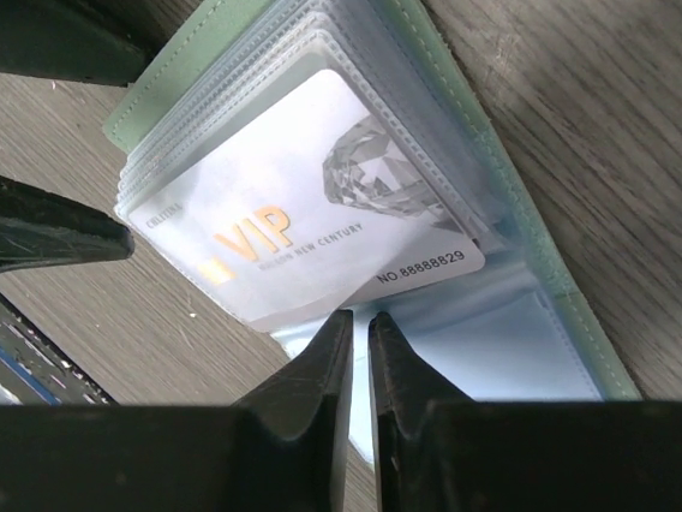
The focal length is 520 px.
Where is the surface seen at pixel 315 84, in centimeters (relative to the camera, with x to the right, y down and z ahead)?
(-0.5, -3.2, 9.8)

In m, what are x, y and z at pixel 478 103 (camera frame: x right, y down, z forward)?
(0.029, -0.032, 0.109)

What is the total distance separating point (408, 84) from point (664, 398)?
9.8 centimetres

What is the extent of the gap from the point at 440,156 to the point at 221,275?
0.077 metres

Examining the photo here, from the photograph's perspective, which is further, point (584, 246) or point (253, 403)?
point (584, 246)

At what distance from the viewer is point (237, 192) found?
0.126 meters

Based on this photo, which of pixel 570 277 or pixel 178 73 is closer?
pixel 570 277

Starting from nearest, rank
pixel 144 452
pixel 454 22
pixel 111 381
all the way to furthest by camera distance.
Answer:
pixel 144 452 < pixel 454 22 < pixel 111 381

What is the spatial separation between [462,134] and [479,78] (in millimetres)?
12

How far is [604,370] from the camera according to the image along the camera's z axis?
127 mm

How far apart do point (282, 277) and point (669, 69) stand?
9.8 centimetres

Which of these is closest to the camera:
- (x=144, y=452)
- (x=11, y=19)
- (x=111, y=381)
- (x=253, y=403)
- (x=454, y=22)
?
(x=144, y=452)

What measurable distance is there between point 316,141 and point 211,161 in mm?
30

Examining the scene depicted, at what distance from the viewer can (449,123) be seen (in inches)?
4.38

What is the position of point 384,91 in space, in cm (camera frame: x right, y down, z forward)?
(0.8, -3.1, 9.7)

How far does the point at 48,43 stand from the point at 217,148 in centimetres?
5.5

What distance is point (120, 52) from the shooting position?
13.7cm

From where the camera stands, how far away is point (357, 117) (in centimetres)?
9.9

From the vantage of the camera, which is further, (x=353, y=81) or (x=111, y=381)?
(x=111, y=381)

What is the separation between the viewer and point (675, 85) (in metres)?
0.090

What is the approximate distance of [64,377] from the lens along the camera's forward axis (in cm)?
32.2

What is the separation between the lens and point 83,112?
6.98 inches

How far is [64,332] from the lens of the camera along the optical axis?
11.21 inches
